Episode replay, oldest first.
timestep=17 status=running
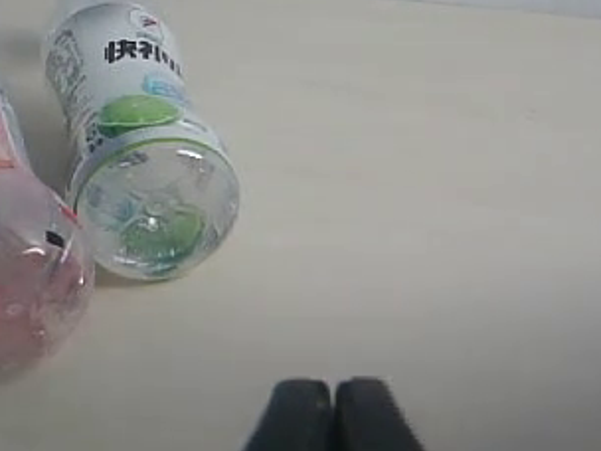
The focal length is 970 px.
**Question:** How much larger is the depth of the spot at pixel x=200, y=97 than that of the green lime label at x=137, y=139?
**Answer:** About 19.2cm

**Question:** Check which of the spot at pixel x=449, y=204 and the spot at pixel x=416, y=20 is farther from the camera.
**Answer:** The spot at pixel x=416, y=20

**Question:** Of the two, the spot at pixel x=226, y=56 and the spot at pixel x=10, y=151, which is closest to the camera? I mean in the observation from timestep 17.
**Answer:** The spot at pixel x=10, y=151

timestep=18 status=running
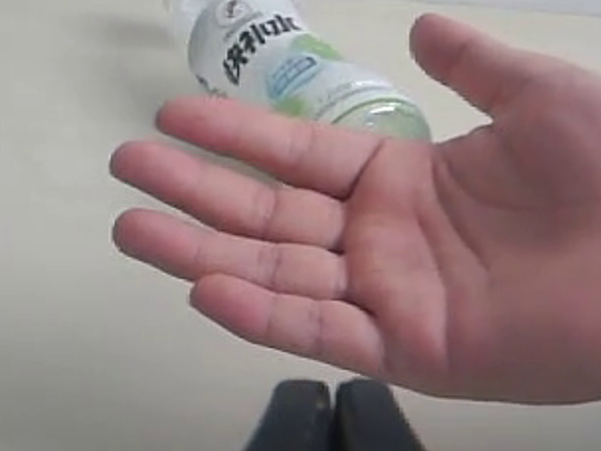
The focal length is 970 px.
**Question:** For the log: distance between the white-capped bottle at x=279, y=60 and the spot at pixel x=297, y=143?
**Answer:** About 16.3cm

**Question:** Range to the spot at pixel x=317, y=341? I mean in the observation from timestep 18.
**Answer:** About 23.4cm

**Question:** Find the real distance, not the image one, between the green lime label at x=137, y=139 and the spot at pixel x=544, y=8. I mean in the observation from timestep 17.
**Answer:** About 39.8cm

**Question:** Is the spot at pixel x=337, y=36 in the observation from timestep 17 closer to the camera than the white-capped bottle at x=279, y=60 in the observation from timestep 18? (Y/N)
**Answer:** N

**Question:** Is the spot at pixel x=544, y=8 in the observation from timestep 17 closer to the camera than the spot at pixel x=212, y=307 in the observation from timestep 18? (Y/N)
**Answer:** N

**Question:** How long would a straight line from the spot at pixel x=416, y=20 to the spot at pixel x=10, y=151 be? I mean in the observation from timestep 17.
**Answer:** About 34.9cm

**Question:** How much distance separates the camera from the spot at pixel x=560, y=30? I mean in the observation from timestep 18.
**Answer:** About 65.2cm

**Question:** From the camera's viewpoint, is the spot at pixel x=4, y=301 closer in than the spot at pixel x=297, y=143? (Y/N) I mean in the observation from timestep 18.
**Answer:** N

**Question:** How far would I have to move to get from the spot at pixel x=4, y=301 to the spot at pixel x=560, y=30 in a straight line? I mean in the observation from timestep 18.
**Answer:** About 41.6cm

